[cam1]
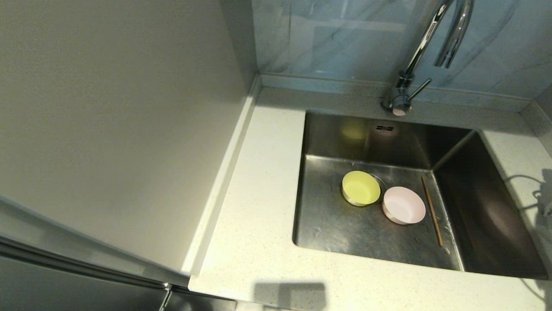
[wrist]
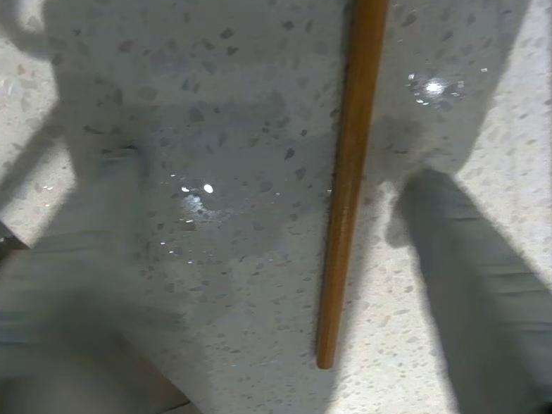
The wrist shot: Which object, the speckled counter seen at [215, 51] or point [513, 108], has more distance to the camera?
point [513, 108]
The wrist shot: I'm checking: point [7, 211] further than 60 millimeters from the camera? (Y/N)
Y
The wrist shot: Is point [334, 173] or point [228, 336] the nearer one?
point [334, 173]
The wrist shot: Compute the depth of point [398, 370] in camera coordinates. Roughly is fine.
208 millimeters
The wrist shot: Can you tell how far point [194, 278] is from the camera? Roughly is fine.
152 millimeters
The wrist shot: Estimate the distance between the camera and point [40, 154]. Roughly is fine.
114 millimeters
